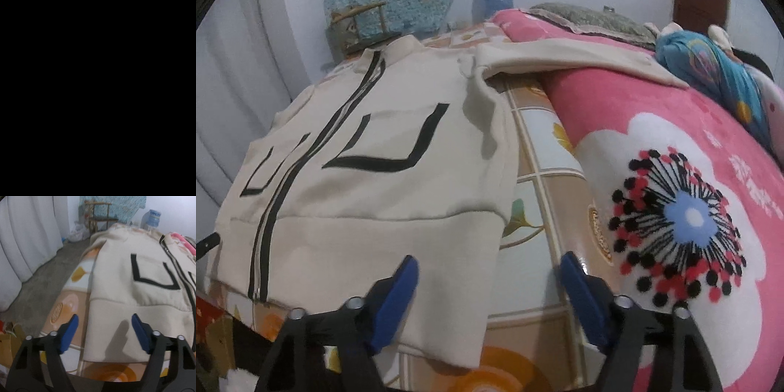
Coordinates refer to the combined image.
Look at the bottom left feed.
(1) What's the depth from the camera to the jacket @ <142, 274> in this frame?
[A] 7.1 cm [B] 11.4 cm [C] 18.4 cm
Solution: [C]
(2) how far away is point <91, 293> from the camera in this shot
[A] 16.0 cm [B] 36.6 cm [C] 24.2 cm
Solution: [A]
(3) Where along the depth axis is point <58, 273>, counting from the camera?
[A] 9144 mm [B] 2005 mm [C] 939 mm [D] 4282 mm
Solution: [C]
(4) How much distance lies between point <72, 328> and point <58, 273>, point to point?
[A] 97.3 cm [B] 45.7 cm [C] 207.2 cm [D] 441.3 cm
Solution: [A]
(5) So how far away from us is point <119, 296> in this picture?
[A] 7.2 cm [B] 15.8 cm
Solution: [B]
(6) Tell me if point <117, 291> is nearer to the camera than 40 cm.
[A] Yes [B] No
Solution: [A]
